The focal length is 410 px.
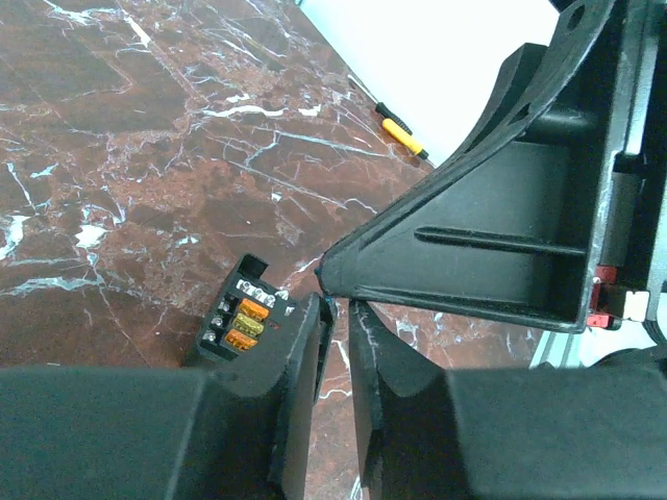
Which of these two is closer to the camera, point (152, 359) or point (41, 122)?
point (152, 359)

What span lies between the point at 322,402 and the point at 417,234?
206 mm

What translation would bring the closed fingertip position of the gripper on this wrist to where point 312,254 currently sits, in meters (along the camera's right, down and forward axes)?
(-0.015, -0.015, 0.230)

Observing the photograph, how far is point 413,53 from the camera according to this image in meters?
0.644

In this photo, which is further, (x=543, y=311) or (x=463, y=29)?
(x=463, y=29)

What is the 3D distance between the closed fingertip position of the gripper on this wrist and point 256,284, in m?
0.158

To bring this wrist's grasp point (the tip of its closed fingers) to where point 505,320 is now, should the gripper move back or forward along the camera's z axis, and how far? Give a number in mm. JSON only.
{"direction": "back", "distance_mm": 26}

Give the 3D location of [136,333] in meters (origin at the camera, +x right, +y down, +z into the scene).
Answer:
(-0.123, 0.051, 0.249)

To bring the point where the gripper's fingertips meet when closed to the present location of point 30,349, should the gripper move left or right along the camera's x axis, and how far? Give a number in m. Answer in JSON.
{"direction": "left", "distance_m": 0.155}

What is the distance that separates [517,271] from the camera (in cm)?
13.2

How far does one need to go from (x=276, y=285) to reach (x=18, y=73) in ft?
0.831

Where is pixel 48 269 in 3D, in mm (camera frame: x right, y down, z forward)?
(-171, 11, 241)

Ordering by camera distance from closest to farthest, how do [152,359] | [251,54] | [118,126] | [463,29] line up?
[152,359] → [118,126] → [251,54] → [463,29]

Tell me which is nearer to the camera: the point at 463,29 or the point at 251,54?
the point at 251,54

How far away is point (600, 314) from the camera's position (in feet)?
0.407

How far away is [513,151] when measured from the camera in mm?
128

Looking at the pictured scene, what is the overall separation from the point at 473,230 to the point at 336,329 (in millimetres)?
229

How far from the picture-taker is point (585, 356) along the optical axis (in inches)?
23.06

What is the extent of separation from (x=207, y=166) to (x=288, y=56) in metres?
0.297

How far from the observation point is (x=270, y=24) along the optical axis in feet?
1.984

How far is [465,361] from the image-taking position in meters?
0.419

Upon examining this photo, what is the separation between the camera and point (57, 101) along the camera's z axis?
31.2 cm

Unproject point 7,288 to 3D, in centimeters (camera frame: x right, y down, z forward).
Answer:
(-18.2, 2.0, 22.4)

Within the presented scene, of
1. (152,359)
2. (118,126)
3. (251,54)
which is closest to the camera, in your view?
(152,359)

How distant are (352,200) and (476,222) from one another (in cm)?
34.2

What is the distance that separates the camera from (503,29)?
574 mm

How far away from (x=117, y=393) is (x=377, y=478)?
52mm
